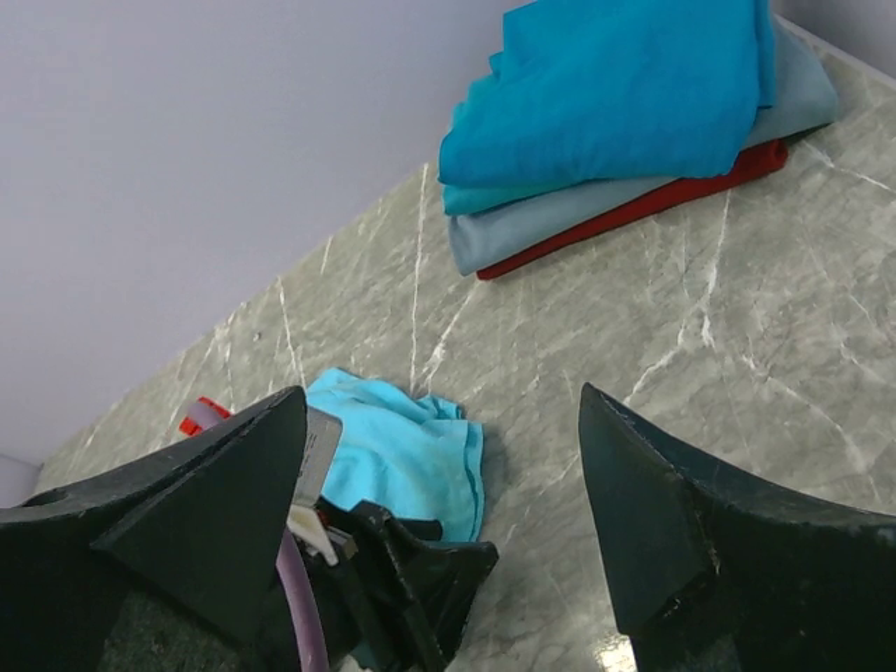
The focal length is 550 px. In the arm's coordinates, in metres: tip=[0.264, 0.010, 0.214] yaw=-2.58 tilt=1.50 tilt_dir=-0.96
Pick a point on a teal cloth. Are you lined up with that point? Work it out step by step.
Teal cloth: at (674, 77)
Going straight down, the gripper lands at: (678, 557)
Gap right in the picture ≈ 0.081 m
Gap up in the picture ≈ 0.256 m
Picture right, in the arm's axes = (cos(yaw), sin(yaw)) = (cos(-2.58), sin(-2.58)) = (-0.846, -0.533)
Picture up, in the arm's axes = (-sin(yaw), cos(yaw)) = (0.533, -0.846)
Move = gap right × picture right + gap up × picture up = 0.081 × (-0.846, -0.533) + 0.256 × (0.533, -0.846) = (0.068, -0.260) m
New position = tip + move = (0.264, 0.010) + (0.068, -0.260) = (0.332, -0.250) m
Length of the move = √(0.068² + (-0.260)²) = 0.269 m
Lined up (within 0.02 m)? 0.269 ≥ 0.02, so no
